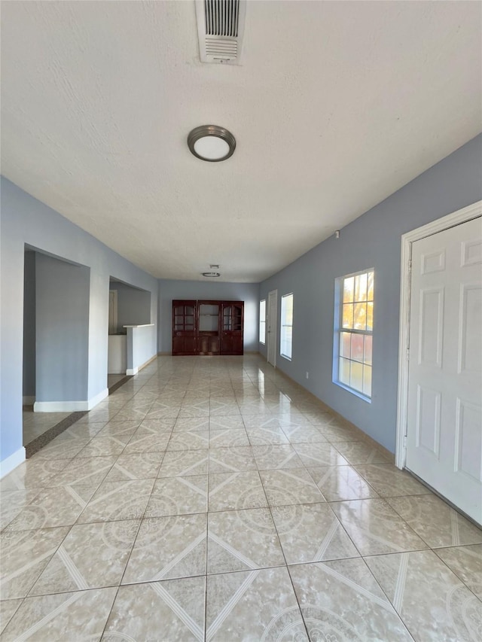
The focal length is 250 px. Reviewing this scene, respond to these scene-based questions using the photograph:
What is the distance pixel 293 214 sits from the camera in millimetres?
2816

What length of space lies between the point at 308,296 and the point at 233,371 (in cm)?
284

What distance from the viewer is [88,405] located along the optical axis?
3623 mm

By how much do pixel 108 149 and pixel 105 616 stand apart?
258 cm

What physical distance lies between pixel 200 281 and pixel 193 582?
775 cm

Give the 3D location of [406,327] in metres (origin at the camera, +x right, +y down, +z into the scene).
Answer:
(1.44, 0.06, 2.21)

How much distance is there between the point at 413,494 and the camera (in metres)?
1.94

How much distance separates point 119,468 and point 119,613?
1.21 metres

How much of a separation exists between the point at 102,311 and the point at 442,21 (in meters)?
4.30

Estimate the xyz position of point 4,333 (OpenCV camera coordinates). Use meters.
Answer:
(-1.99, 0.10, 2.14)

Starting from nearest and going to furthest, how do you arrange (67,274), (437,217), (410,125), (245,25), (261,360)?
(245,25) → (410,125) → (437,217) → (67,274) → (261,360)

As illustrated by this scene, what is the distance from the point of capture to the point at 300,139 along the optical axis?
161cm

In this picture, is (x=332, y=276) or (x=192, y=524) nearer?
(x=192, y=524)

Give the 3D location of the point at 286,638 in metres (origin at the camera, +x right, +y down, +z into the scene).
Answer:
(0.19, 1.34, 1.07)

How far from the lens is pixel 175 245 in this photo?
4152 mm

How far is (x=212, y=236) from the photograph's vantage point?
364 centimetres

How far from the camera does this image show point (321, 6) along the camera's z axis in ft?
3.04

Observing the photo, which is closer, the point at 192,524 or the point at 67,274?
the point at 192,524

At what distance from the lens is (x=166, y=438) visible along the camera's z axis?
9.18 ft

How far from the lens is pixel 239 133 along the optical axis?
5.14 feet

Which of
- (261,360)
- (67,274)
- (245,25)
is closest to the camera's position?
(245,25)

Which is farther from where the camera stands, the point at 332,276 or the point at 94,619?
the point at 332,276

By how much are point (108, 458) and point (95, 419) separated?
1.11m
